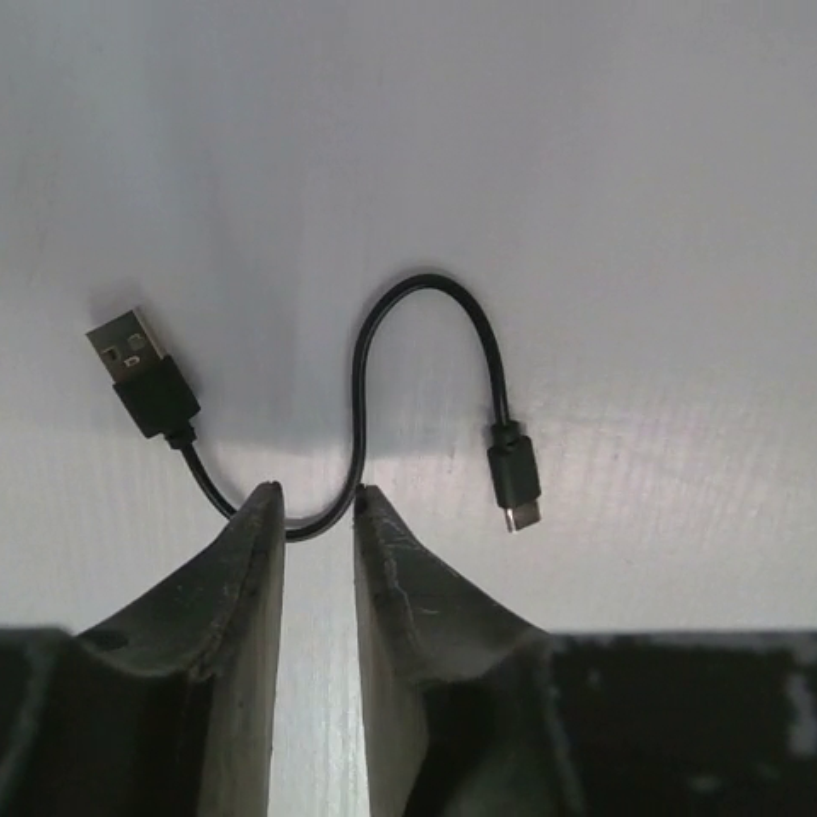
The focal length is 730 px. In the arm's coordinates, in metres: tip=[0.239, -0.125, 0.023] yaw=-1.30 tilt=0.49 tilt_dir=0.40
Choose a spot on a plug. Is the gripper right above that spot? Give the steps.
Plug: pixel (509, 455)
Going straight down, the gripper lands at: (323, 463)
Error right in the image ≈ 0.040 m
Error up in the image ≈ 0.006 m
Image right, in the arm's axes = (cos(yaw), sin(yaw)) = (cos(-1.30), sin(-1.30)) = (0.267, -0.964)
Image up, in the arm's axes = (-sin(yaw), cos(yaw)) = (0.964, 0.267)
Move = error right × image right + error up × image up = 0.040 × (0.267, -0.964) + 0.006 × (0.964, 0.267) = (0.016, -0.037) m
New position = tip + move = (0.239, -0.125) + (0.016, -0.037) = (0.255, -0.162) m
Distance to move = √(0.016² + (-0.037)²) = 0.040 m
Lined up (within 0.02 m)? 0.040 ≥ 0.02, so no
